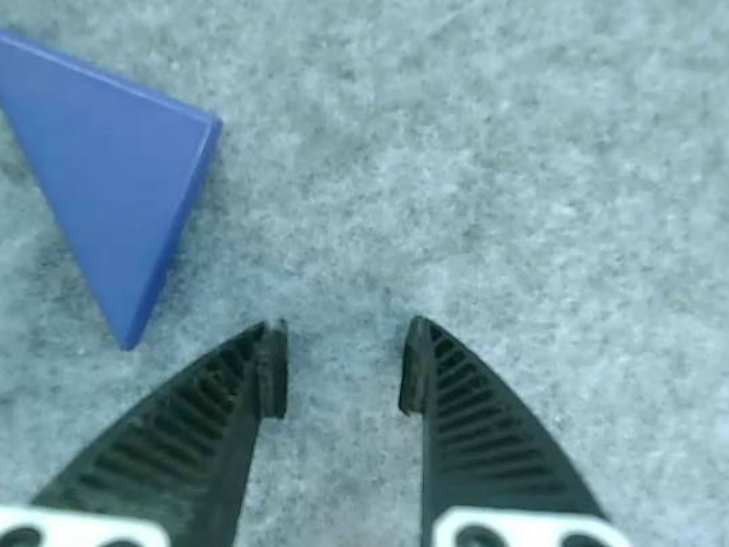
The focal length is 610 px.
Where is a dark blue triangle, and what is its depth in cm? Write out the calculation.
Position in the image: (117, 153)
Edge pixels: (41, 188), (198, 111)
Apparent size = √((198 − 41)² + (188 − 111)²) = 175 px
True size ≈ 3.0 cm
Distance from the camera = focal length × true size / apparent size = 610 × 3.0 / 175 = 10.5 cm
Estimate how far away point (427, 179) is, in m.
0.12
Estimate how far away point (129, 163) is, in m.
0.11
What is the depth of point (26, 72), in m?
0.10
